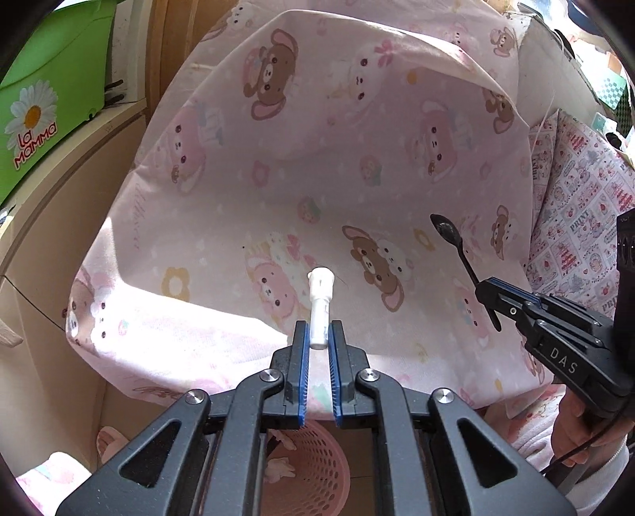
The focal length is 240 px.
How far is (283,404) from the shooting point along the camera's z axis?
0.07m

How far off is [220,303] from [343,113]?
19.3 cm

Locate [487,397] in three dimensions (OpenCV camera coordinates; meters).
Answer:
(0.171, 0.132, 0.171)

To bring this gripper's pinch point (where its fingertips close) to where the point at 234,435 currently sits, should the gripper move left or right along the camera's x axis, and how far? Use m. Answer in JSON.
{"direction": "left", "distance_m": 0.022}

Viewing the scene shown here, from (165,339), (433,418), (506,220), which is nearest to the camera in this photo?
(433,418)

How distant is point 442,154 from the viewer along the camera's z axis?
0.21m

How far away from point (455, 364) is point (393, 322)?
0.253 feet

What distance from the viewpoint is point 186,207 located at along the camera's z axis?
0.643 ft

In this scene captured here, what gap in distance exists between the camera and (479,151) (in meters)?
0.21

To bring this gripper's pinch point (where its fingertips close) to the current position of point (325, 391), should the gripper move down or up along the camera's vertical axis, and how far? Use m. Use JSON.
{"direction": "down", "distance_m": 0.051}

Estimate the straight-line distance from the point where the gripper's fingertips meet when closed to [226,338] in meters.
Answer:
0.07

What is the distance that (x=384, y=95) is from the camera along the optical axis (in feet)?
0.61

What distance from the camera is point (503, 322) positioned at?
0.24 meters

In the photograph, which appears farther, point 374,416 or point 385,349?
point 385,349

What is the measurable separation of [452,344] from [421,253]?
111 mm

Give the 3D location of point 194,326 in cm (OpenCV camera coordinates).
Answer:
(-8.6, 4.3, 15.2)

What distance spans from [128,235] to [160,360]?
10.4cm

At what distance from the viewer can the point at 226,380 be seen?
5.41 inches

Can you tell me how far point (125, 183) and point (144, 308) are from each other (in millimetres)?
173

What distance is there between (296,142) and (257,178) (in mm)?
53

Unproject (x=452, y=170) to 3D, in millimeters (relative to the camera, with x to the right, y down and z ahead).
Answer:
(154, -106, 229)

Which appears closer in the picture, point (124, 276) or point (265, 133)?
point (124, 276)

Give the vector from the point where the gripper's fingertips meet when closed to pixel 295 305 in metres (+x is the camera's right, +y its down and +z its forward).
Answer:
(-0.015, -0.004, 0.054)

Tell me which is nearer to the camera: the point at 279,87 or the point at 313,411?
the point at 313,411

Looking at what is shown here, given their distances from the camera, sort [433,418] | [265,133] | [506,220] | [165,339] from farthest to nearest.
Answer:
1. [506,220]
2. [265,133]
3. [165,339]
4. [433,418]

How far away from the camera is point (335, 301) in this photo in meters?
0.20

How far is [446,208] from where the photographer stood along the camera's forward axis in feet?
0.90
